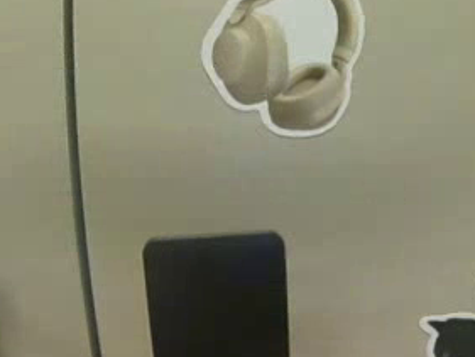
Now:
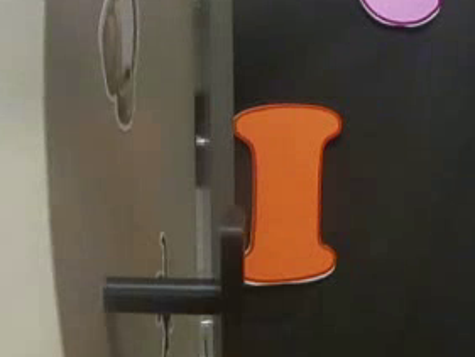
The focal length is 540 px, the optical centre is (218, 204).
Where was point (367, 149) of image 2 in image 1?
out of view
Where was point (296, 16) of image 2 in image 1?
hidden
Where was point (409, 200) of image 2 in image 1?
out of view
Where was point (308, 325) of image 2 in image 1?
out of view
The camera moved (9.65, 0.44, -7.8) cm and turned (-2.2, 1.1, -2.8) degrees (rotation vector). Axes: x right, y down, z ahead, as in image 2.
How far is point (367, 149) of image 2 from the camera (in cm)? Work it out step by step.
In image 1: out of view, so can't triangulate
Estimated depth ≈ 40.1 cm
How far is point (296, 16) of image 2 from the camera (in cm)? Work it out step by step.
In image 1: hidden, so can't triangulate
Estimated depth ≈ 38.0 cm
